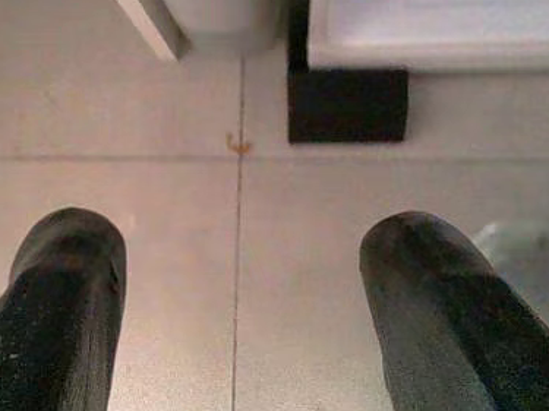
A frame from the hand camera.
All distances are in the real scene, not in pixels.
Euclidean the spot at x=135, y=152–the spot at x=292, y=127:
6 inches
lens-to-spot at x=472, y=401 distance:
3 inches
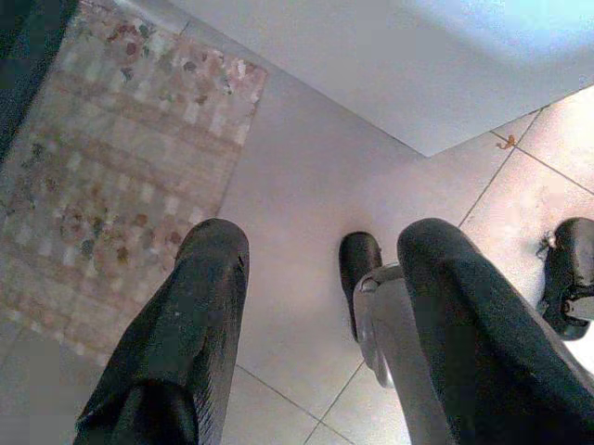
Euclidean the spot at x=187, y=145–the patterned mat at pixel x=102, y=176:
6 inches
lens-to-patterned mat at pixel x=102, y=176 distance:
26 inches
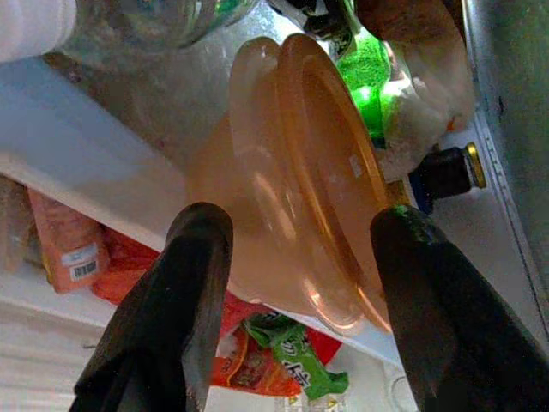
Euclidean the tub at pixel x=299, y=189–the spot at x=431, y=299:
2 inches
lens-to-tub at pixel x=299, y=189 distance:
4 inches
